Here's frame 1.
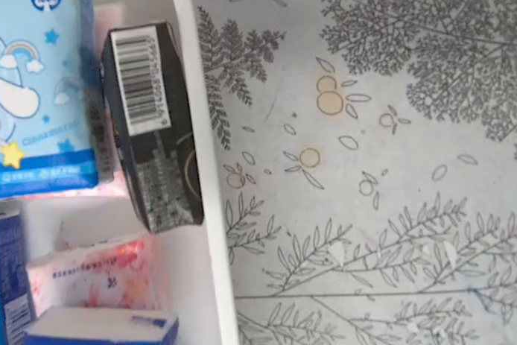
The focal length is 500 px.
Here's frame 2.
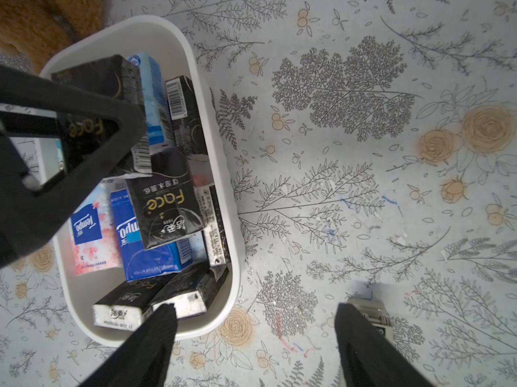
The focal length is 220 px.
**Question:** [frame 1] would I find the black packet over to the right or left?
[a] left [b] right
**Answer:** [a]

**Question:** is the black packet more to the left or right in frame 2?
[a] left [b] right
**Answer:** [a]

